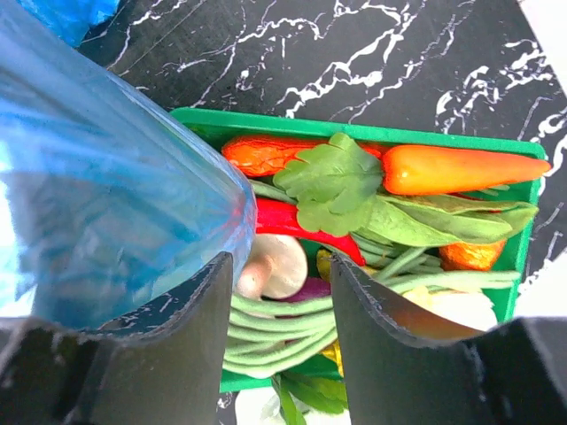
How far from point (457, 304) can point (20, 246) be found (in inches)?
14.90

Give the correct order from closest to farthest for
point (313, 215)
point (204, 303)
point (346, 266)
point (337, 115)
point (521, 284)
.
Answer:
1. point (204, 303)
2. point (346, 266)
3. point (313, 215)
4. point (337, 115)
5. point (521, 284)

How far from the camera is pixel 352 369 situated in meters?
0.106

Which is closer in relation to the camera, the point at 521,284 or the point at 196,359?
the point at 196,359

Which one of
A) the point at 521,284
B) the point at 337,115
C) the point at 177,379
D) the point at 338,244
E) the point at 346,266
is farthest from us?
the point at 521,284

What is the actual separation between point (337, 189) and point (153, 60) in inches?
7.82

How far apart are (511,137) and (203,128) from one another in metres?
0.361

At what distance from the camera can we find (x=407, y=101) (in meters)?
0.369

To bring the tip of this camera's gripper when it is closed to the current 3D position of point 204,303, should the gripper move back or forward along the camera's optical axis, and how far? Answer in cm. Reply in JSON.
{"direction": "back", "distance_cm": 5.2}

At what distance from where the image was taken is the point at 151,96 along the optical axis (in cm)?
31.0

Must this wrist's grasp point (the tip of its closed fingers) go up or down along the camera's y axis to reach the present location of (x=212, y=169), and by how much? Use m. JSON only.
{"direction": "up", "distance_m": 0.041}

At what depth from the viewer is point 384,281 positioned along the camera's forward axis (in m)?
0.318

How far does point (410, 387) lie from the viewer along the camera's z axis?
0.198 ft

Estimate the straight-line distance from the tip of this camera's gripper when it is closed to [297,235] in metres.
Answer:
0.149

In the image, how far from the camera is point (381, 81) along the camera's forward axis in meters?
0.358

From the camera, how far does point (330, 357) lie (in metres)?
0.343

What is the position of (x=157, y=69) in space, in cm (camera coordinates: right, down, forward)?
(-11.5, -13.1, 30.7)

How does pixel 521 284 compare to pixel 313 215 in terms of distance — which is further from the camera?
pixel 521 284

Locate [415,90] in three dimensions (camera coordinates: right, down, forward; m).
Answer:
(0.138, -0.135, 0.369)

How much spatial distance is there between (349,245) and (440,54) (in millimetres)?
232

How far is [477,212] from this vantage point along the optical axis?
33.4 centimetres

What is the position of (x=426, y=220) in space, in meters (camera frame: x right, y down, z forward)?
(0.131, 0.004, 0.325)

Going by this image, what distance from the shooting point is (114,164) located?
87mm

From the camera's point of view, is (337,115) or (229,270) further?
(337,115)

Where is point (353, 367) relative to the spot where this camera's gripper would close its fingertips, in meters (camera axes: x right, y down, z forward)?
(0.022, 0.026, -0.045)

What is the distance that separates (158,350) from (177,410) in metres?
0.023

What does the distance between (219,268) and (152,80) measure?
0.251m
